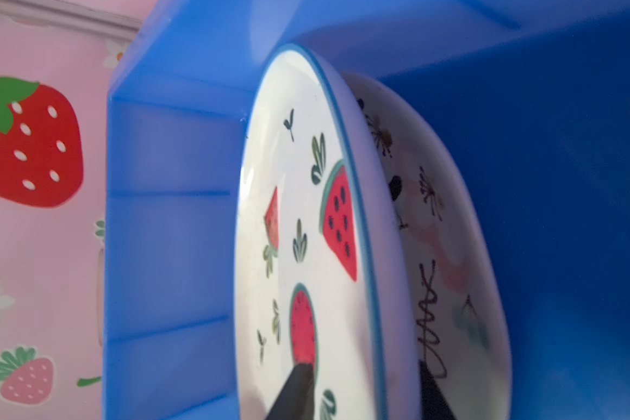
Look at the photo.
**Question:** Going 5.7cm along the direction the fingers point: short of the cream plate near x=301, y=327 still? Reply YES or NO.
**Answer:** NO

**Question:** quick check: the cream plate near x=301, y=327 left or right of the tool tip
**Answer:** left

